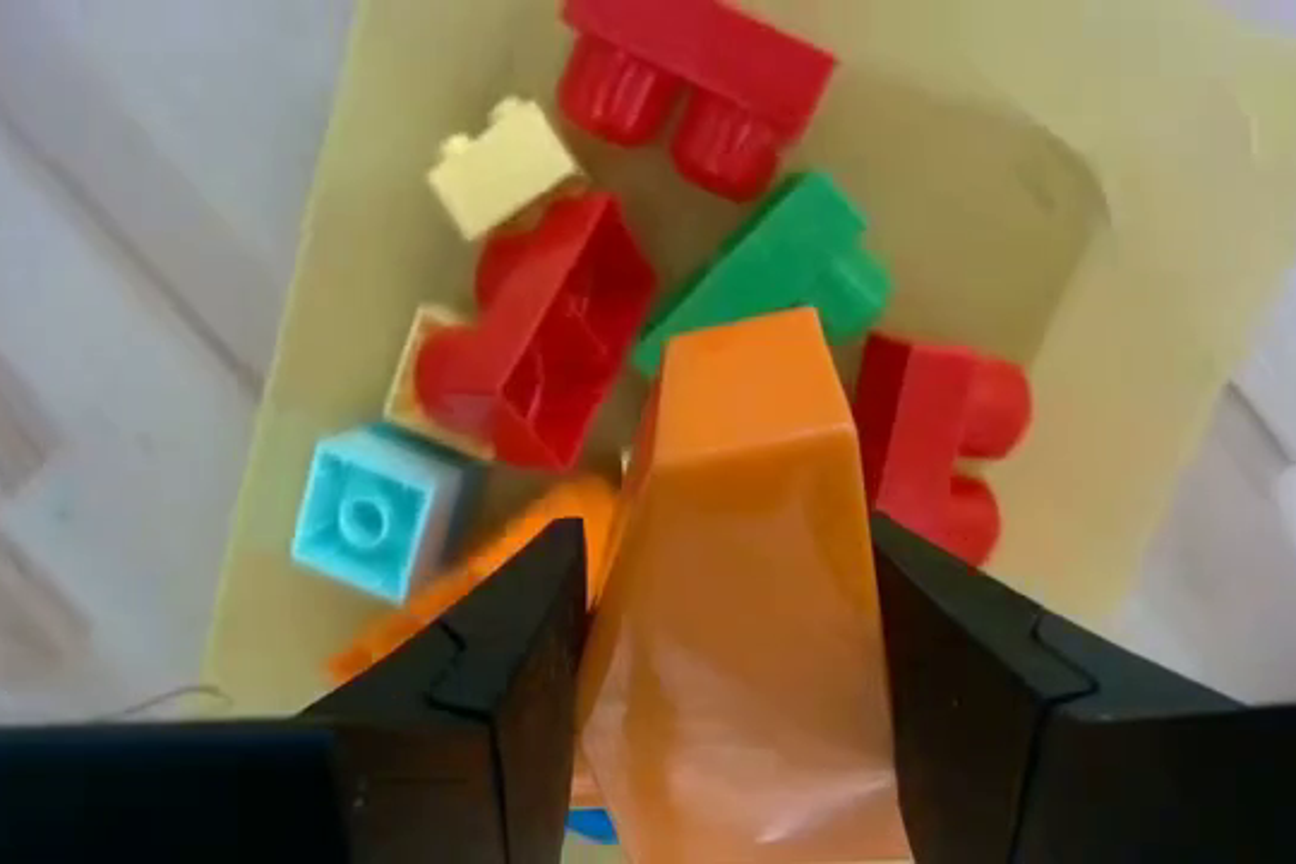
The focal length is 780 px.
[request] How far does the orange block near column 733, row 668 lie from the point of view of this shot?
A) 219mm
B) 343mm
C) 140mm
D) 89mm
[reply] D
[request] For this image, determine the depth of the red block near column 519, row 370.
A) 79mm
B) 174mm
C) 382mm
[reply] B
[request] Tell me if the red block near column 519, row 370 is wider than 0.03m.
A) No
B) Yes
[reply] B
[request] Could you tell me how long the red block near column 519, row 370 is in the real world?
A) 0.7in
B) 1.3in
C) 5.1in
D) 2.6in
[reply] D
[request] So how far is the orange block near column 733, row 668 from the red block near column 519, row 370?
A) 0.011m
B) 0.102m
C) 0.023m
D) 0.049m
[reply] B
